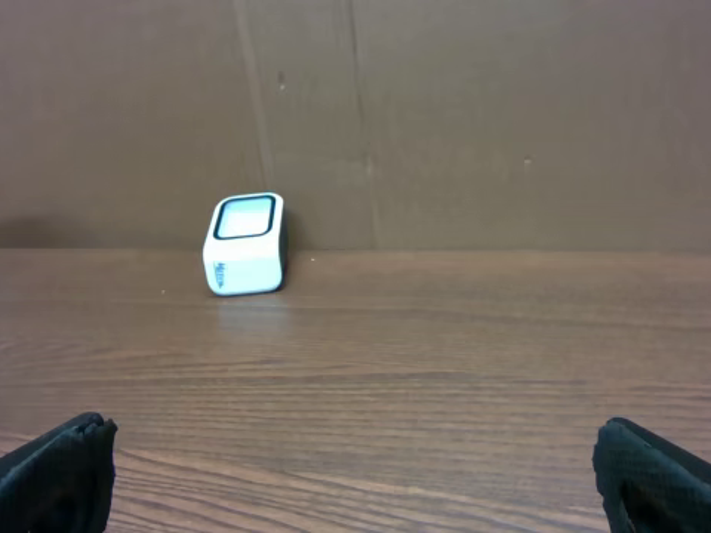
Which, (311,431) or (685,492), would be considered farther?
(311,431)

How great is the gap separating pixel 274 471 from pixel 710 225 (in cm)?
53.6

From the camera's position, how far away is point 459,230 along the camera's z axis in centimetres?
61.7

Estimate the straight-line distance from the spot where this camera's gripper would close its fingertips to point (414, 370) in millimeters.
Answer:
325

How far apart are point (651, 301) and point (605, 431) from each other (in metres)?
0.45

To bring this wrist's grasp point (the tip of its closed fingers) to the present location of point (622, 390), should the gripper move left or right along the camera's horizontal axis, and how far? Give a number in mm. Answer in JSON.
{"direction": "right", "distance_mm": 202}

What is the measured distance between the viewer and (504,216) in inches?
23.36

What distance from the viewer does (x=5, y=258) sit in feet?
2.61

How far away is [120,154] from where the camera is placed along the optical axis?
71.4cm

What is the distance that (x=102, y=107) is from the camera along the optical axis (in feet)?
2.26

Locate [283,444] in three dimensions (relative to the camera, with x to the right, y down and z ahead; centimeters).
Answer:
(-5.2, 13.0, 35.1)

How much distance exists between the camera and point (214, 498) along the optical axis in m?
0.32

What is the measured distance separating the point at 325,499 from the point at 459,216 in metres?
0.40

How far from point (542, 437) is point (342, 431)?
0.464 ft

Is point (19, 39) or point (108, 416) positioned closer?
point (108, 416)

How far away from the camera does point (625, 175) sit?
53.5 centimetres

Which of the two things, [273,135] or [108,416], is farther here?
[273,135]

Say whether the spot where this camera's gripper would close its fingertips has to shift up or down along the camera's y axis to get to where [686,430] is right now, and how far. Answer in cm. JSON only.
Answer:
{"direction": "down", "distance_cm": 7.6}

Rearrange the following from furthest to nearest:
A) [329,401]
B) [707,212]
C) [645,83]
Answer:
1. [707,212]
2. [645,83]
3. [329,401]

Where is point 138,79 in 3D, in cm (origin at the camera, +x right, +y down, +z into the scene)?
(-29.3, -25.4, 65.2)

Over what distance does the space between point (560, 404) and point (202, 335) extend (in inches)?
13.68

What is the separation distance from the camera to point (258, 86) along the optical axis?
1.996 feet

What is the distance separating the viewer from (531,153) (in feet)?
1.81

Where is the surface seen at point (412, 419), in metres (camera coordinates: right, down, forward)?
(0.043, 0.114, 0.358)

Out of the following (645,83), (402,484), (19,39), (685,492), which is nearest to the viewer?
(685,492)

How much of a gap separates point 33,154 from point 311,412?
680 millimetres

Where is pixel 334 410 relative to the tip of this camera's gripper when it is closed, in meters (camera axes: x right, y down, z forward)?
(-0.019, 0.079, 0.282)
